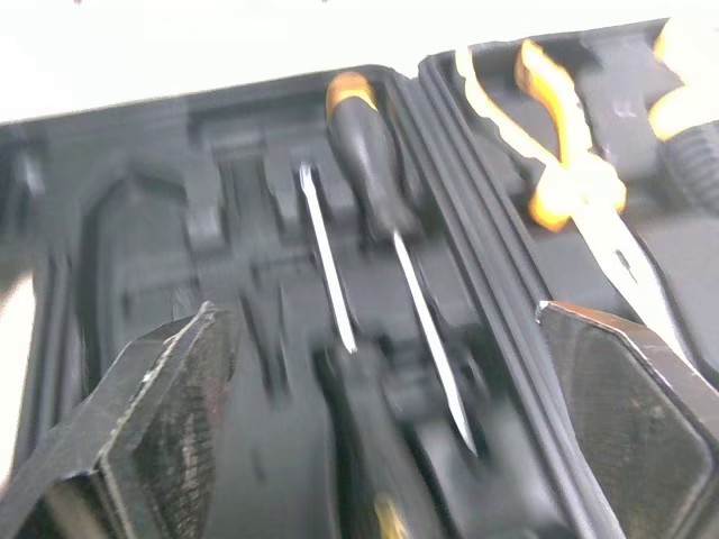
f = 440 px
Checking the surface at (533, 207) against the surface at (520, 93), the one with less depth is the surface at (533, 207).
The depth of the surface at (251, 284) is 16 cm.
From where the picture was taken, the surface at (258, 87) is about 20 cm away.
